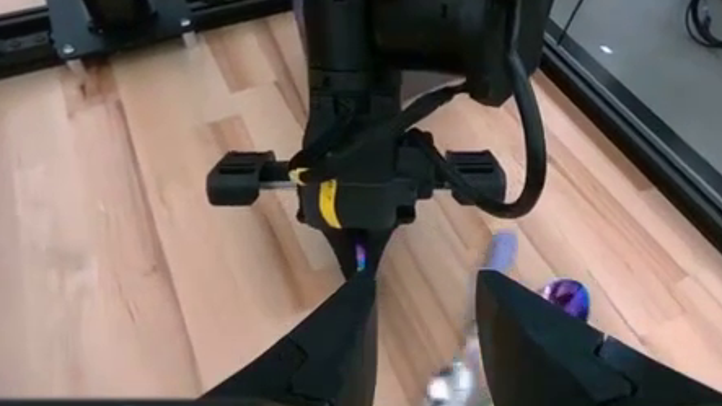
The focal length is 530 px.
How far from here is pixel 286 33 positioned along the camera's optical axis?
55.1cm

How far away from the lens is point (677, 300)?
1.229 ft

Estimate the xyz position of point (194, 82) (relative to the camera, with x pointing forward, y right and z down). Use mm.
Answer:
(503, -156, -114)

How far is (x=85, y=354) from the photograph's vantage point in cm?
34.6

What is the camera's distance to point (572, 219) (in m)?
0.417

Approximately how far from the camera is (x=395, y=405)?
32.9 centimetres

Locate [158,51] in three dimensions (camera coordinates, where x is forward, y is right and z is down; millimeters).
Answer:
(528, -199, -150)

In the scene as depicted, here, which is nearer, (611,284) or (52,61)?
(611,284)

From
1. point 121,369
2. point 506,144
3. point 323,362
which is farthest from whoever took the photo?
point 506,144

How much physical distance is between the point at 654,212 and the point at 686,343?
11.3 cm

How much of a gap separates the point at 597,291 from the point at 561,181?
0.339ft

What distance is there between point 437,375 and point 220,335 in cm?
14.5

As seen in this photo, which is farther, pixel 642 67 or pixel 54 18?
pixel 642 67

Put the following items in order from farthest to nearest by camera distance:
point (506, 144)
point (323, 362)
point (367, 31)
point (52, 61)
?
point (52, 61) > point (506, 144) > point (367, 31) > point (323, 362)

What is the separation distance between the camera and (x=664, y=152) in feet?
1.439

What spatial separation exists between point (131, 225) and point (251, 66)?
0.200m

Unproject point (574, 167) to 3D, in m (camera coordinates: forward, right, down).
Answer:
(0.449, 0.186, -0.031)

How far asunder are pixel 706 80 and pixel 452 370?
193.8 cm

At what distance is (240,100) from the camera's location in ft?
1.607

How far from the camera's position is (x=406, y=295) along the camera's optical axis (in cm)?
37.4

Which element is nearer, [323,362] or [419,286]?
[323,362]

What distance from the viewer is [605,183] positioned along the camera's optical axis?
0.440 metres
